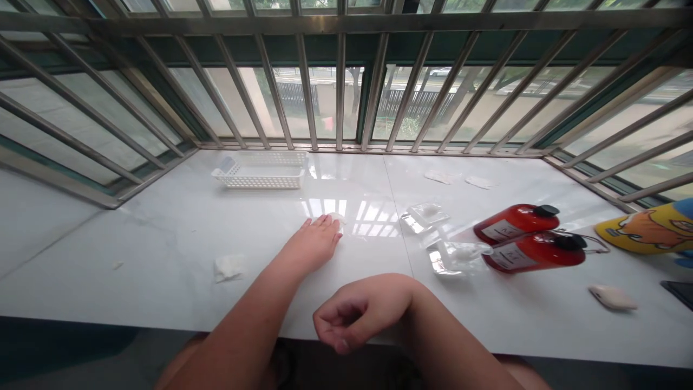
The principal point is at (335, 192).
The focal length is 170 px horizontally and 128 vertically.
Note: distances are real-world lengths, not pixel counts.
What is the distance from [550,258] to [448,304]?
0.193 metres

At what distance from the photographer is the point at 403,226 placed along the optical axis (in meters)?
0.423

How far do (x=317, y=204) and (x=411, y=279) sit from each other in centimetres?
86.1

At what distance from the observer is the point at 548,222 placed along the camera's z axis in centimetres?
29.6

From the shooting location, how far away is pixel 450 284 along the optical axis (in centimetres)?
32.3

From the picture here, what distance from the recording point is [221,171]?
1.656 ft

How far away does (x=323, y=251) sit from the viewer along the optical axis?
297 mm

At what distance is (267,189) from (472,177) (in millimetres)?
680

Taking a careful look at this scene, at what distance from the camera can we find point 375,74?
44.5 centimetres

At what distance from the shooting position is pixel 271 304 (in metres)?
0.235

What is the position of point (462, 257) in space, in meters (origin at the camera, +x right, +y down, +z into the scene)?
(0.234, 0.158, 0.307)

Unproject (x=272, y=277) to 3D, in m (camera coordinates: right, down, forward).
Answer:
(-0.095, 0.167, 0.250)

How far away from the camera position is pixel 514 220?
12.66 inches

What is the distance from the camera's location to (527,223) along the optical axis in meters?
0.310

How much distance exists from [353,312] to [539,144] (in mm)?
986

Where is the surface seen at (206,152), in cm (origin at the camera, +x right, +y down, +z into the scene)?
(-53.3, -21.7, 68.9)
